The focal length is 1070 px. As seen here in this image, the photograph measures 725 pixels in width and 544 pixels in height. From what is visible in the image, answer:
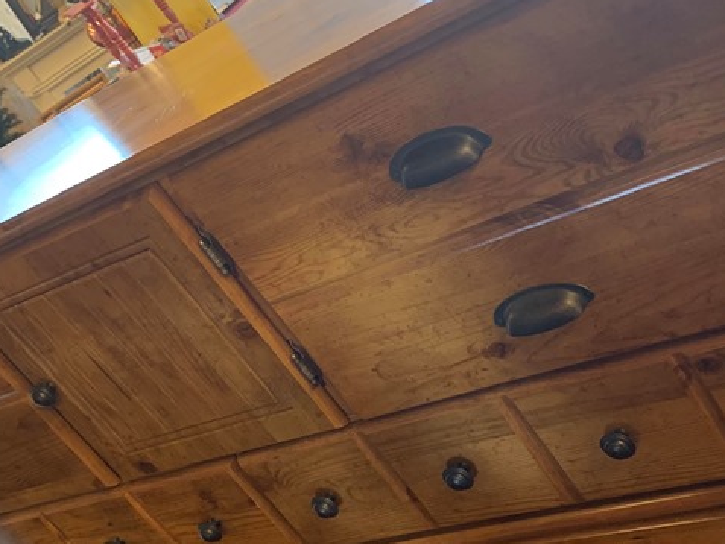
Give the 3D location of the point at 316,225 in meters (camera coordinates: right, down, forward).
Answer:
(-0.05, -0.05, 1.13)

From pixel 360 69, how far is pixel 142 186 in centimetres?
31

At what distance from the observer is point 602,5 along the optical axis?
882 mm

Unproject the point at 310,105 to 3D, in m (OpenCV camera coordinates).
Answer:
(-0.05, -0.16, 1.05)

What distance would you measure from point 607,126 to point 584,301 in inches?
7.8

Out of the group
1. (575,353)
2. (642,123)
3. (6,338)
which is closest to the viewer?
(642,123)

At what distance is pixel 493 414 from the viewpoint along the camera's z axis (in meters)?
1.22

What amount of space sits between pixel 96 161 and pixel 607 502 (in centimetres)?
72

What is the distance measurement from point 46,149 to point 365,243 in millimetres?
681

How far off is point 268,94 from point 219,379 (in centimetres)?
44

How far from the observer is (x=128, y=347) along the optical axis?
1371mm

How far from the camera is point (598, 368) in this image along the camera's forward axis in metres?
1.12

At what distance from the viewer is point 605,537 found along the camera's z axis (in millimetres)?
1284

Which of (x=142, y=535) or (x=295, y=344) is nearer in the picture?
(x=295, y=344)

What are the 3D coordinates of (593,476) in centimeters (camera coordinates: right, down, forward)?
(27, 24, 123)

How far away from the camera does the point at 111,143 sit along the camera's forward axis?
1.30 meters

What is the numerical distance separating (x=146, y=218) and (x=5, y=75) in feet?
14.6

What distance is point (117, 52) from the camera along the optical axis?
9.83 feet

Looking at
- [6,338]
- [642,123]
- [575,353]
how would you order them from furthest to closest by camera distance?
[6,338]
[575,353]
[642,123]

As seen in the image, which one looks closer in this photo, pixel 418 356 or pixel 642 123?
pixel 642 123

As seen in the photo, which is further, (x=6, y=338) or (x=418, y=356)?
(x=6, y=338)

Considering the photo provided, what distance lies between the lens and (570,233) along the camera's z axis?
3.36 feet

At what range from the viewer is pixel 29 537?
70.2 inches
